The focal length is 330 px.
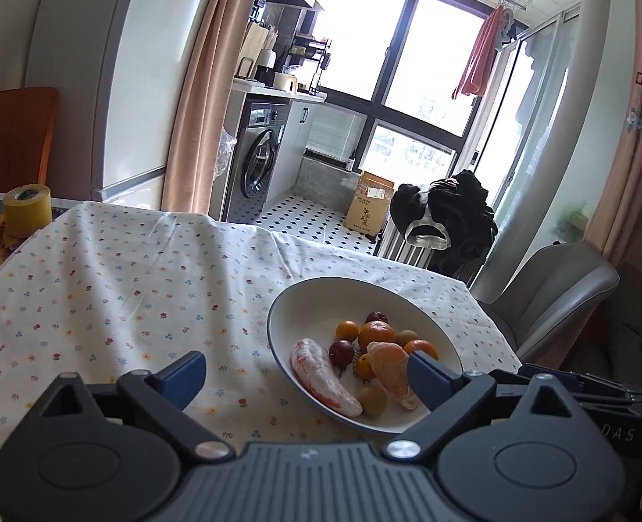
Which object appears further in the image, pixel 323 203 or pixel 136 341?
pixel 323 203

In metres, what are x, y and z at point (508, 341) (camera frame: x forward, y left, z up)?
(1.025, -0.690, -0.286)

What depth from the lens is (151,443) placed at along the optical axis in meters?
0.05

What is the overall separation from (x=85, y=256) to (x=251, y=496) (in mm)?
375

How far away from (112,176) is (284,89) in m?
1.36

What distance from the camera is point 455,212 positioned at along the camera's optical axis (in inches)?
45.52

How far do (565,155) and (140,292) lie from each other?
1.41 m

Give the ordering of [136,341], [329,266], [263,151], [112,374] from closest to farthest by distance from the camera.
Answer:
[112,374], [136,341], [329,266], [263,151]

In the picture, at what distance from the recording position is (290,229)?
7.526 feet

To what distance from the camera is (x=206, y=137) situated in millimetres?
1142

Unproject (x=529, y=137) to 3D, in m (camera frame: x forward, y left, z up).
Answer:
(1.265, -1.015, 0.606)

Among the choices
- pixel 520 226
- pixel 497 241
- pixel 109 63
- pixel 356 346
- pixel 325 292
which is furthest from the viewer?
pixel 497 241

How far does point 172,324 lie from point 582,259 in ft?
4.17

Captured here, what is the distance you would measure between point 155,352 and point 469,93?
7.365ft

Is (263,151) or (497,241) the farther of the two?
(263,151)

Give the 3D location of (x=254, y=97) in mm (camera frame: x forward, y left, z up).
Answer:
(1488, 329, 838)

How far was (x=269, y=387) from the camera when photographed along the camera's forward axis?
266 mm

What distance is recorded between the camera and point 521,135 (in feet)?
4.32

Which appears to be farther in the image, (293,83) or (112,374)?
(293,83)

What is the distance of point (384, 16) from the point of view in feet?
7.20

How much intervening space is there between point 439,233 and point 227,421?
1141mm

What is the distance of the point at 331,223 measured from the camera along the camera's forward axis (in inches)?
102.67

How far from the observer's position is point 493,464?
4.8 centimetres
